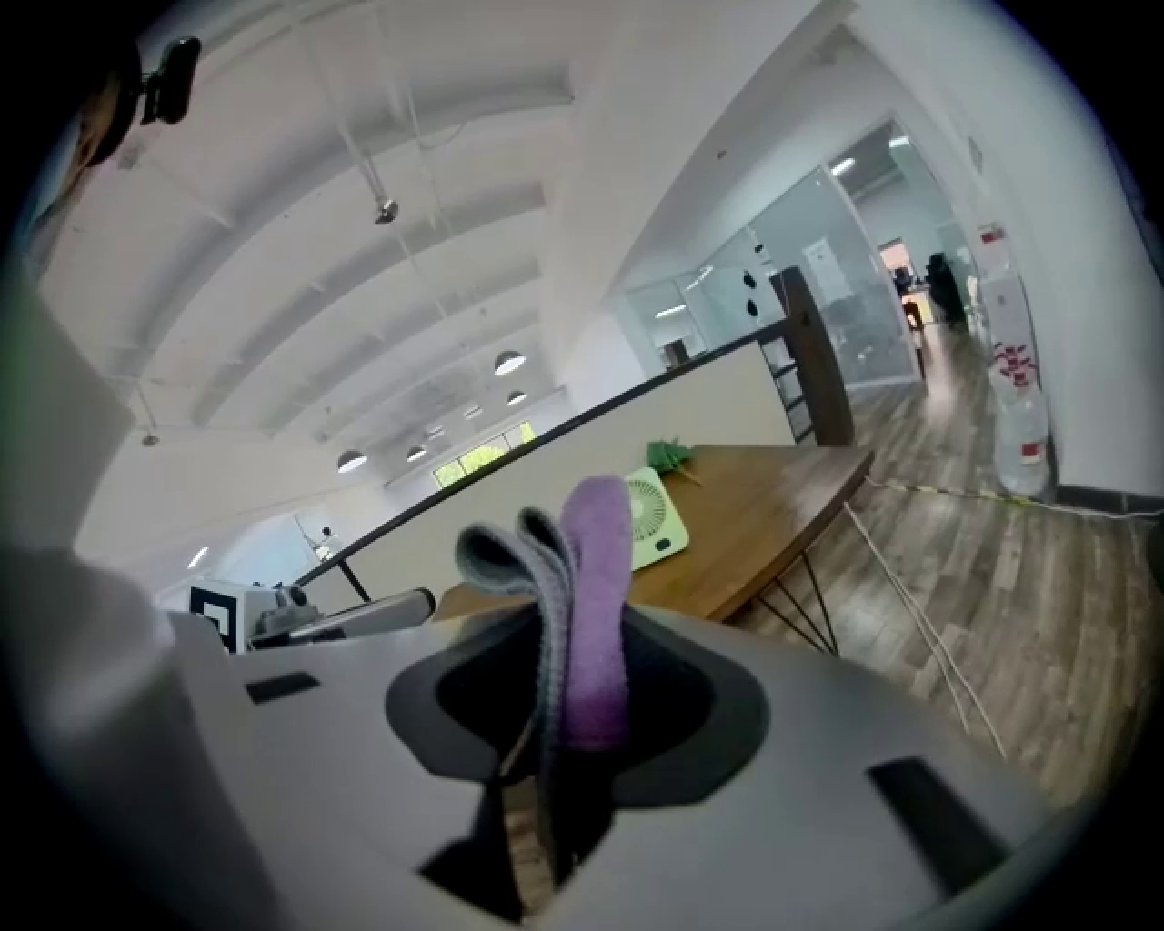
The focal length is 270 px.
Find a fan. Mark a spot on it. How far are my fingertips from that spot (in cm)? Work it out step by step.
Where the fingertips would meet: at (571, 595), depth ≈ 10.7 cm
Fan: at (655, 519), depth ≈ 46.2 cm
Ahead = object depth - fingertip depth = 46.2 - 10.7 = 35.5 cm
Right of the fingertips ≈ 12.4 cm
Down from the fingertips ≈ 3.8 cm
Total distance = √(ahead² + right² + down²) = √(35.5² + 12.4² + 3.8²) = 37.8 cm
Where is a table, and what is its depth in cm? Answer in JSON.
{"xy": [764, 510], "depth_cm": 42.2}
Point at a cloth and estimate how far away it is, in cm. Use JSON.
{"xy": [584, 580], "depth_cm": 9.5}
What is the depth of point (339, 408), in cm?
345.4
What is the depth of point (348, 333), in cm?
271.4
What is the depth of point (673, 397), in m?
0.924
